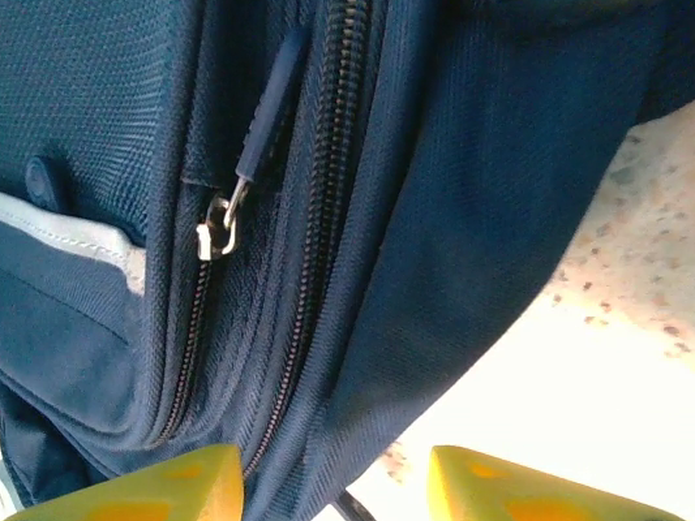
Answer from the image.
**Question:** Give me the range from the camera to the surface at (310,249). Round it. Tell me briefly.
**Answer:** It's 10 cm away.

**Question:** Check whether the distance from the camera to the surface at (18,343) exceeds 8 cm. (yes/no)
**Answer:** yes

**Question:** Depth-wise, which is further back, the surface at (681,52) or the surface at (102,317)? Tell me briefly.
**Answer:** The surface at (102,317) lies farther out.

